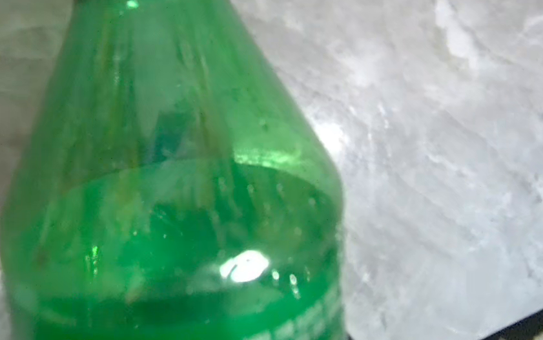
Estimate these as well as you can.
[INFO] farthest of the spot at [290, 54] and the spot at [425, 283]: The spot at [425, 283].
[INFO] distance the spot at [456, 316] to the spot at [476, 0]: 9.5 cm.
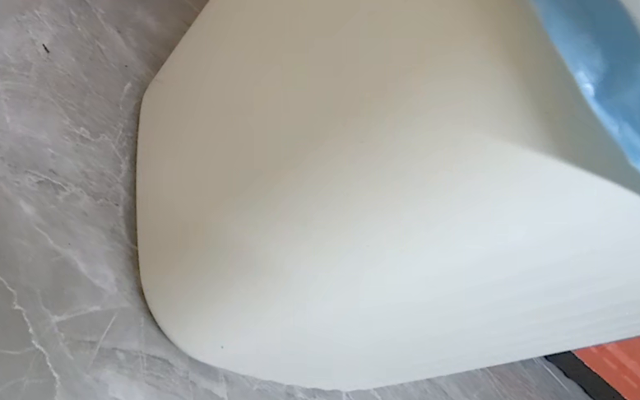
[INFO] farthest of the spot at [377, 253] and the spot at [204, 205]: The spot at [204, 205].
[INFO] distance the spot at [490, 379] to the spot at [377, 253]: 35.2 cm.
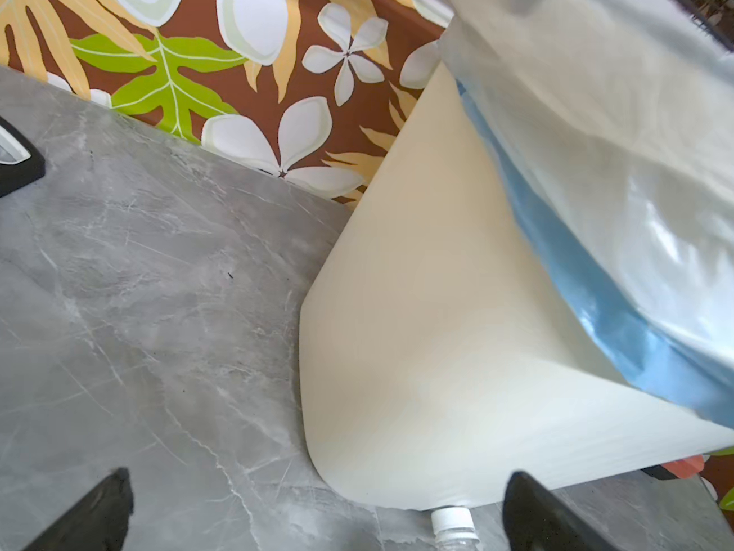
[INFO] farthest of the spot at [665, 544] and the spot at [46, 407]: The spot at [665, 544].
[INFO] distance the spot at [577, 156] to the spot at [665, 544]: 55.2 cm.
